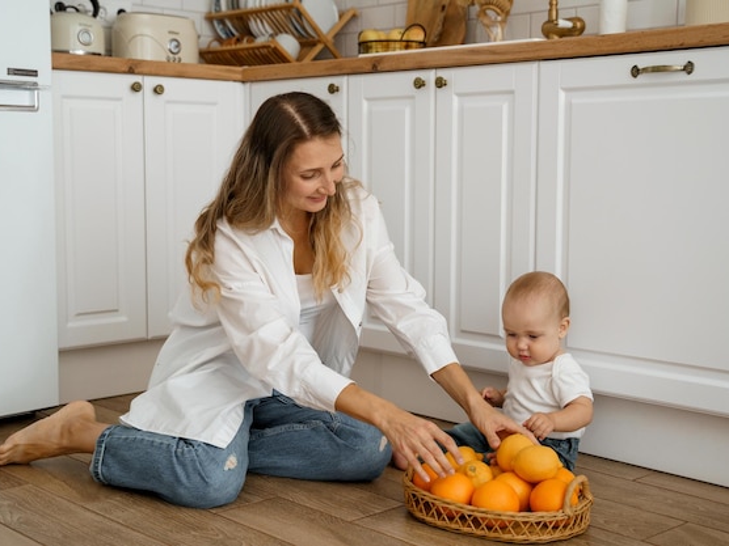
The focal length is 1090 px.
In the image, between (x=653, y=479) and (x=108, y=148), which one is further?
(x=108, y=148)

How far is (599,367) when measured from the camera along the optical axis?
261 cm

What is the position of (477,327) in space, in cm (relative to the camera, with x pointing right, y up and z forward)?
(30, -15, 289)

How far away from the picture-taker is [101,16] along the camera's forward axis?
3.69 m

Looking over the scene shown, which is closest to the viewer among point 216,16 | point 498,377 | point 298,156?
point 298,156

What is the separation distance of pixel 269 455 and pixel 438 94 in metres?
1.08

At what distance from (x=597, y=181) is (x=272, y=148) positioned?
0.81 metres

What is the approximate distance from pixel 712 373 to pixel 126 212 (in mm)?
1776

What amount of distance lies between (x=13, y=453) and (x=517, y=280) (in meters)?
1.25

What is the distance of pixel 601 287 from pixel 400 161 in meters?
0.74

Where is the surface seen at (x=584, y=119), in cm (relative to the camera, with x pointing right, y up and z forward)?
(52, 36, 260)

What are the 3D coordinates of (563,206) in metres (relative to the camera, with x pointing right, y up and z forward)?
(0.48, 0.16, 2.67)

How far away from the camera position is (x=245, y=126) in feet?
11.7

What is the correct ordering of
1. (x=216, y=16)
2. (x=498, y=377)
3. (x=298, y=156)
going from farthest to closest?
(x=216, y=16), (x=498, y=377), (x=298, y=156)

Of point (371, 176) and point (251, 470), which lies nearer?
point (251, 470)

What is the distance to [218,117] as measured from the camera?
350 cm

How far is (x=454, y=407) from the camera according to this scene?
301cm

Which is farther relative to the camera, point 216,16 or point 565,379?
point 216,16

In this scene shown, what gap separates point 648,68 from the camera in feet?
8.09

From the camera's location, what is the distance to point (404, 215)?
3.05 meters

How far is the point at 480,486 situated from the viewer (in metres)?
2.12

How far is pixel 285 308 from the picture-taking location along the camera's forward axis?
2315mm

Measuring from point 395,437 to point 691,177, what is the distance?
0.97m
